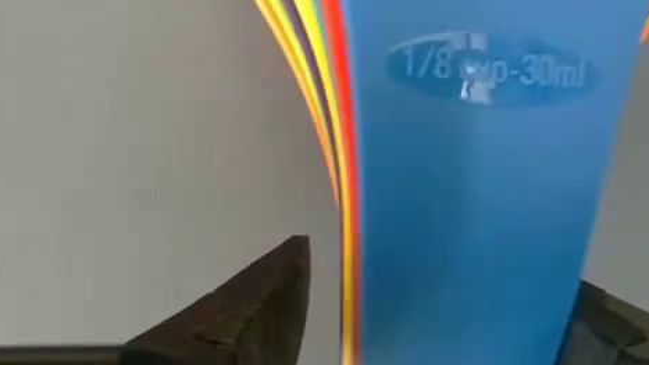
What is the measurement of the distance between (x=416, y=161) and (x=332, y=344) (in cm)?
8.5

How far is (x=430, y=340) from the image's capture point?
72 millimetres

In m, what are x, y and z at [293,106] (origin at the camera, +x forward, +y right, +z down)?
(0.126, -0.008, -0.021)

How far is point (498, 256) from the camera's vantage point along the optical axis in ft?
0.218

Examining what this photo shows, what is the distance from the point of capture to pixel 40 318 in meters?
0.130

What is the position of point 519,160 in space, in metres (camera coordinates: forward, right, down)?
(0.061, 0.027, -0.003)

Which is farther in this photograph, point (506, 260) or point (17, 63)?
point (17, 63)

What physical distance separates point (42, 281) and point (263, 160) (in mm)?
70

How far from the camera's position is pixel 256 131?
0.126 m

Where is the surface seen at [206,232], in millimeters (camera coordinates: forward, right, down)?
(128, -33, 14)

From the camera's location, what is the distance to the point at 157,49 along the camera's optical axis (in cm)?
12.5

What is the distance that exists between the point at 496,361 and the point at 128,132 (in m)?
0.108

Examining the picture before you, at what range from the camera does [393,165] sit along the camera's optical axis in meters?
0.062

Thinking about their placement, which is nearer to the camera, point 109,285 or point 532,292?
point 532,292

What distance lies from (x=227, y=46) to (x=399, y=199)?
8.2 centimetres

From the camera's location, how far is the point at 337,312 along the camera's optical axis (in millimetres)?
130

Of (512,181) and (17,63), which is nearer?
(512,181)

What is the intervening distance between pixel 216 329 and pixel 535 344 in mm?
51

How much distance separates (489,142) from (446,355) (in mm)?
36

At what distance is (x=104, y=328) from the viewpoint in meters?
0.130

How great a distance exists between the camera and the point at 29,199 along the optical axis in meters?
0.128
